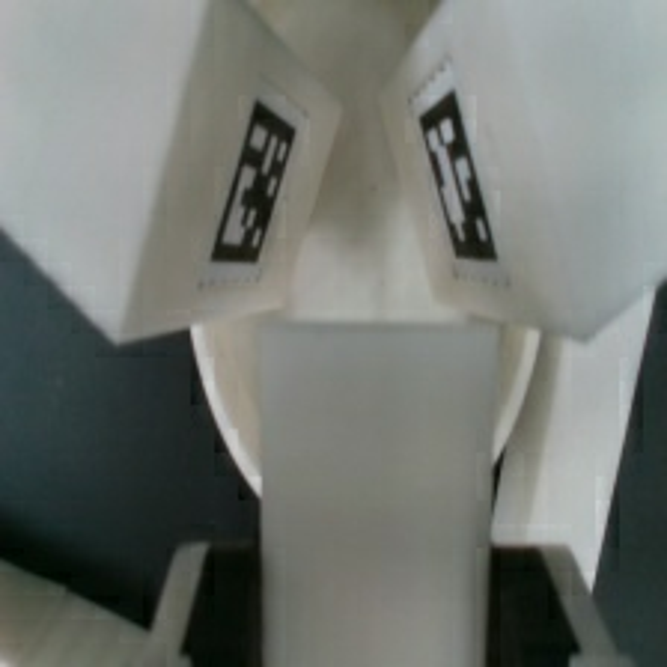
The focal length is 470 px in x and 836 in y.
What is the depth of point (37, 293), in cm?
17.3
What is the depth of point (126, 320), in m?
0.07
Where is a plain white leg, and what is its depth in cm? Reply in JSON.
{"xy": [373, 418], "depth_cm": 7.4}
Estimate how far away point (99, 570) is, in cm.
18.3
